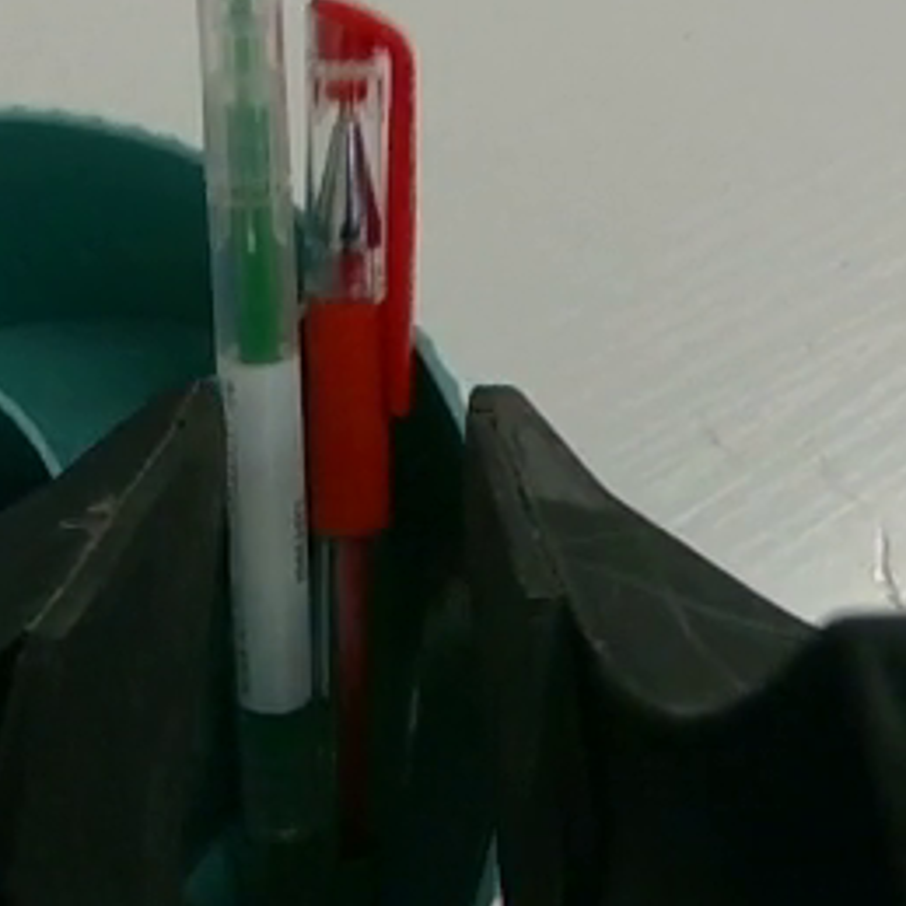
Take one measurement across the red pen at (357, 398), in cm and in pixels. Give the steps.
Physical size ≈ 10.4 cm
Edges: (352, 851), (363, 8)
Apparent size = sqrt((363 - 352)^2 + (851 - 8)^2) = 843 px
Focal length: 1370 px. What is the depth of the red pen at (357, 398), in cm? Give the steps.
Depth = focal length * physical size / apparent size = 1370 * 10.4 / 843 = 16.9 cm
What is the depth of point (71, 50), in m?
0.306
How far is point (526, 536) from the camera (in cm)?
9.9
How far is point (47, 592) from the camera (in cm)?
8.9
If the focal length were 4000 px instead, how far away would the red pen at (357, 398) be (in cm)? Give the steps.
Depth = focal length * physical size / apparent size = 4000 * 10.4 / 843 = 49.3 cm
